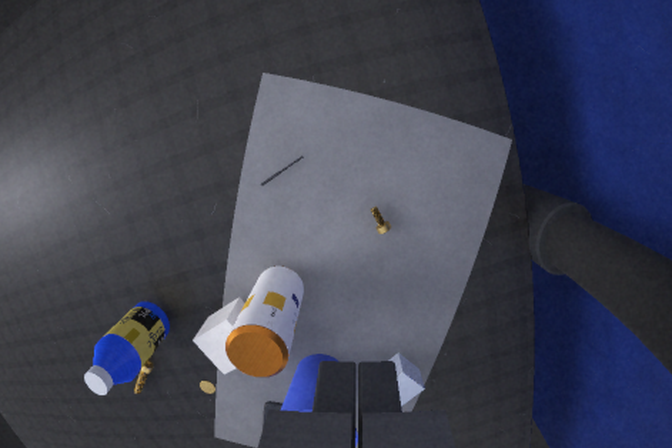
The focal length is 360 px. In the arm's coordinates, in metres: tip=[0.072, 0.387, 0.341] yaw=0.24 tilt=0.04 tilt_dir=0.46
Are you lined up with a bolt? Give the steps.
Bolt: at (380, 221)
Where the gripper would land: (348, 209)
Error right in the picture: about 0.032 m
Error up in the picture: about -0.011 m
Picture right, in the arm's axes = (cos(yaw), sin(yaw)) = (cos(0.24), sin(0.24)) = (0.971, 0.238)
Picture up, in the arm's axes = (-sin(yaw), cos(yaw)) = (-0.238, 0.971)
Move = error right * picture right + error up * picture up = 0.032 * (0.971, 0.238) + (-0.011) * (-0.238, 0.971) = (0.034, -0.003) m
Goal = tip + move = (0.072, 0.387) + (0.034, -0.003) = (0.106, 0.384) m
Length of the move = sqrt(0.034^2 + (-0.003)^2) = 0.034 m
Lined up (within 0.02 m)? 0.034 >= 0.02, so no
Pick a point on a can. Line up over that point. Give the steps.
Can: at (267, 324)
Where the gripper would land: (348, 209)
Error right in the picture: about -0.066 m
Error up in the picture: about -0.064 m
Picture right, in the arm's axes = (cos(yaw), sin(yaw)) = (cos(0.24), sin(0.24)) = (0.971, 0.238)
Picture up, in the arm's axes = (-sin(yaw), cos(yaw)) = (-0.238, 0.971)
Move = error right * picture right + error up * picture up = -0.066 * (0.971, 0.238) + (-0.064) * (-0.238, 0.971) = (-0.049, -0.078) m
Goal = tip + move = (0.072, 0.387) + (-0.049, -0.078) = (0.023, 0.309) m
Length of the move = sqrt((-0.049)^2 + (-0.078)^2) = 0.092 m
Lined up before the move (within 0.02 m)? 0.092 >= 0.02, so no
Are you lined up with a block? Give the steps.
Block: at (217, 334)
Where the gripper would land: (348, 209)
Error right in the picture: about -0.141 m
Error up in the picture: about -0.122 m
Picture right, in the arm's axes = (cos(yaw), sin(yaw)) = (cos(0.24), sin(0.24)) = (0.971, 0.238)
Picture up, in the arm's axes = (-sin(yaw), cos(yaw)) = (-0.238, 0.971)
Move = error right * picture right + error up * picture up = -0.141 * (0.971, 0.238) + (-0.122) * (-0.238, 0.971) = (-0.108, -0.152) m
Goal = tip + move = (0.072, 0.387) + (-0.108, -0.152) = (-0.036, 0.235) m
Length of the move = sqrt((-0.108)^2 + (-0.152)^2) = 0.186 m
Lined up (within 0.02 m)? 0.186 >= 0.02, so no
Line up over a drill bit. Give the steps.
Drill bit: at (281, 171)
Where the gripper would land: (348, 209)
Error right in the picture: about -0.068 m
Error up in the picture: about 0.040 m
Picture right, in the arm's axes = (cos(yaw), sin(yaw)) = (cos(0.24), sin(0.24)) = (0.971, 0.238)
Picture up, in the arm's axes = (-sin(yaw), cos(yaw)) = (-0.238, 0.971)
Move = error right * picture right + error up * picture up = -0.068 * (0.971, 0.238) + 0.040 * (-0.238, 0.971) = (-0.076, 0.023) m
Goal = tip + move = (0.072, 0.387) + (-0.076, 0.023) = (-0.004, 0.410) m
Length of the move = sqrt((-0.076)^2 + 0.023^2) = 0.079 m
Lined up before the move (within 0.02 m)? 0.079 >= 0.02, so no
